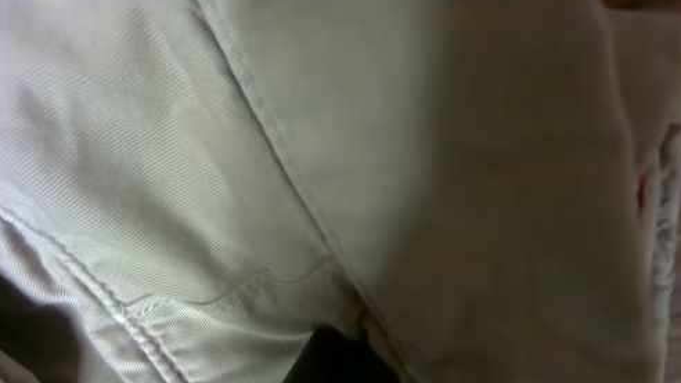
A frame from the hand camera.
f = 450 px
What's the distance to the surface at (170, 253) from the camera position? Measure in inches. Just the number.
3.8
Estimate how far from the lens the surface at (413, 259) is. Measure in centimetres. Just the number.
8.8
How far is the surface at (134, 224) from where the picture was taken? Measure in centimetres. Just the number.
9.6
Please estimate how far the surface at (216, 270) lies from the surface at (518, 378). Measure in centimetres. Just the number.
6.7
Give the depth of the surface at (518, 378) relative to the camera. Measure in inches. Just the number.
3.6
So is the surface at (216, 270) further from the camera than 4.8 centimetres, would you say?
yes
